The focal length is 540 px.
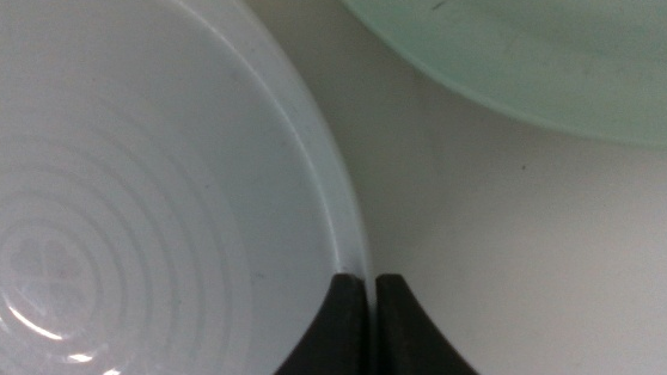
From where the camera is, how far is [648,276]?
127 mm

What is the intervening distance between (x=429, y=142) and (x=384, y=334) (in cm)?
5.0

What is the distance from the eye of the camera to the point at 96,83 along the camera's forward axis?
12.8 centimetres

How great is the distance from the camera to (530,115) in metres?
0.123

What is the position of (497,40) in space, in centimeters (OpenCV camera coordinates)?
(3.6, -3.3, 12.0)

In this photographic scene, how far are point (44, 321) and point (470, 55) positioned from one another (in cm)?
12.7

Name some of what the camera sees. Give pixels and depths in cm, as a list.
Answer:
- grey bowl (110, 203): 13.3 cm

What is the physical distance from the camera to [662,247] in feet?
0.411

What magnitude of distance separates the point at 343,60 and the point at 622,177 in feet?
0.225

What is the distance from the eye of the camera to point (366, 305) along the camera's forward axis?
0.370 feet

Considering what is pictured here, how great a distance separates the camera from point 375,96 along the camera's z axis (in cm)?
12.6

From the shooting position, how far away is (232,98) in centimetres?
12.5

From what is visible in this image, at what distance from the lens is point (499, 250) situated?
0.130m

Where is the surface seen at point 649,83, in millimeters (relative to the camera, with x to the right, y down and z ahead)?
(68, -23, 118)

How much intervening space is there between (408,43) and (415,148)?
0.95 inches
